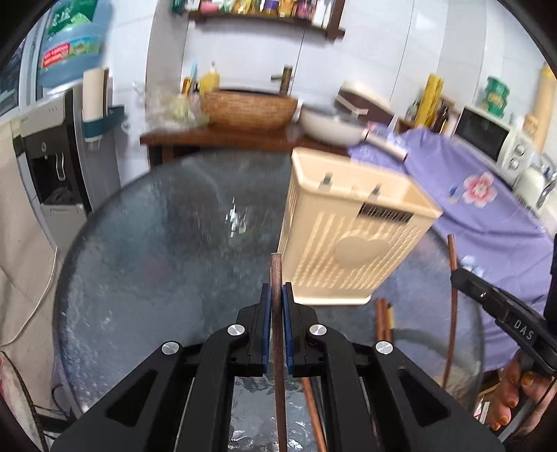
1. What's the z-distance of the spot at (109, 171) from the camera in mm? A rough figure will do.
Around 650 millimetres.
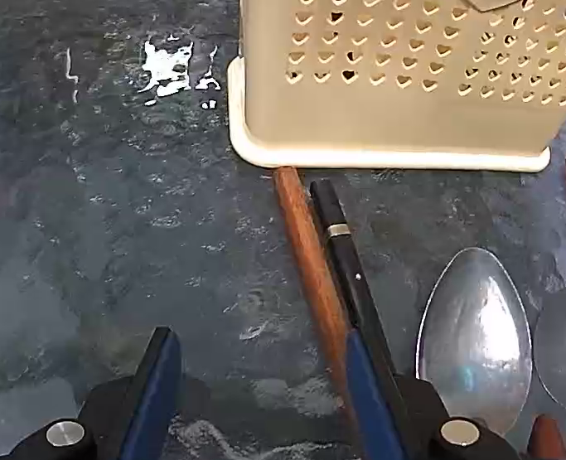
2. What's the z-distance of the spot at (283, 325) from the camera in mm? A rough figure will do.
Around 147 millimetres.
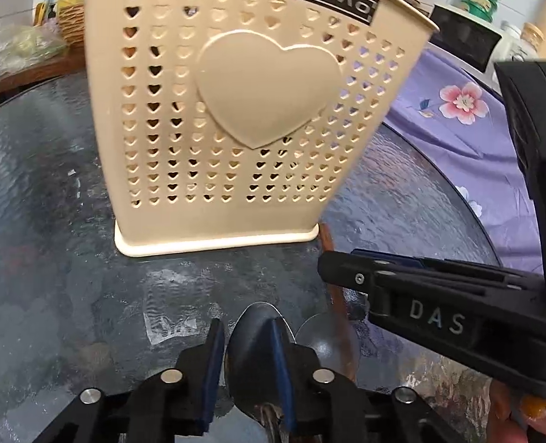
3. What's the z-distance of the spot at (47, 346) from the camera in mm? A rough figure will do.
Around 88 millimetres.
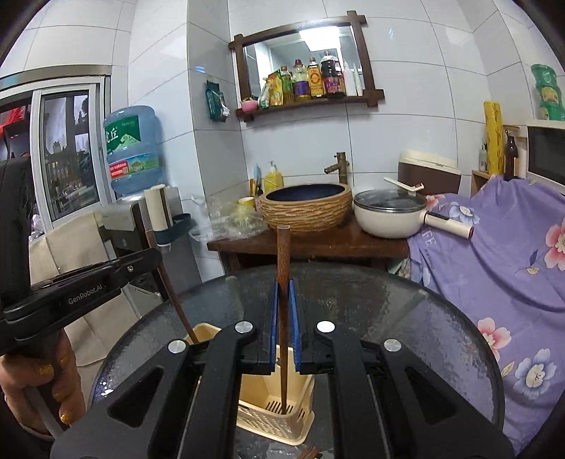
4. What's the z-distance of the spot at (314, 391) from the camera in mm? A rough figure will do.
Around 261 millimetres.
